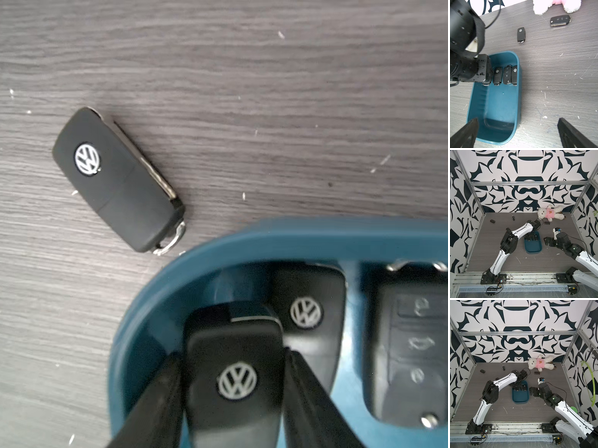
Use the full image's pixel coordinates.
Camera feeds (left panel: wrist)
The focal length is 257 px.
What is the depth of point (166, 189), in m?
0.117
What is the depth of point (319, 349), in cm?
9.5
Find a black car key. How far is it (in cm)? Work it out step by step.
Location: (235, 402)
Endpoints: (183, 380), (282, 380)
Size in the image = 282 − 183 = 99 px
Physical size ≈ 3.0 cm
Distance = focal length × physical size ÷ size in the image = 257 × 3.0 ÷ 99 = 7.8 cm
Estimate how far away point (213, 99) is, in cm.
11.3
